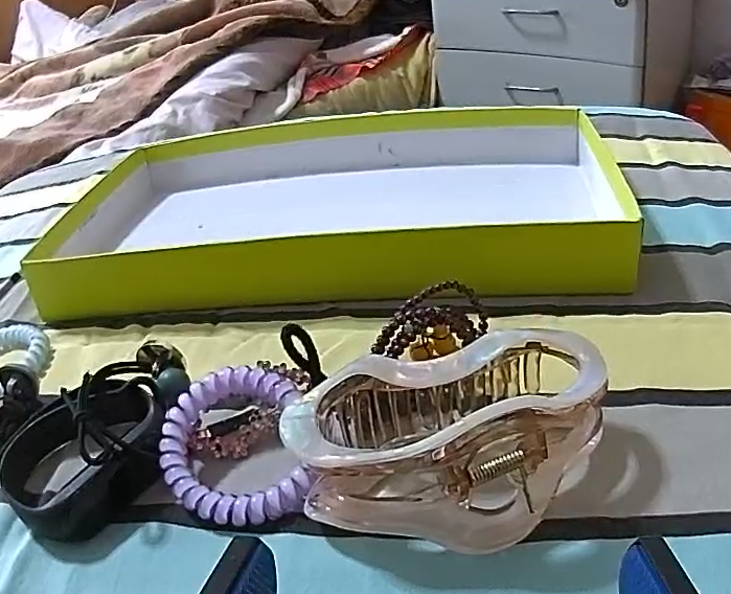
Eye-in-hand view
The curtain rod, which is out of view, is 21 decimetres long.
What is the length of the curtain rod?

21 decimetres

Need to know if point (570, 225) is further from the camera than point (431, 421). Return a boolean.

true

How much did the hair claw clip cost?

I can't tell its price from the photo.

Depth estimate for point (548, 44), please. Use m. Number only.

0.998

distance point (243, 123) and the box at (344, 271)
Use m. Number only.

0.728

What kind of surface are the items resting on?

They are resting on a surface covered with a striped cloth.

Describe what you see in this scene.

An open, empty lime-green box with a white inside sits on a striped cloth. In front of it are a pale hair claw clip, a purple coil hair tie, a black band and some beaded pieces. Rumpled bedding and a white set of drawers are in the background.

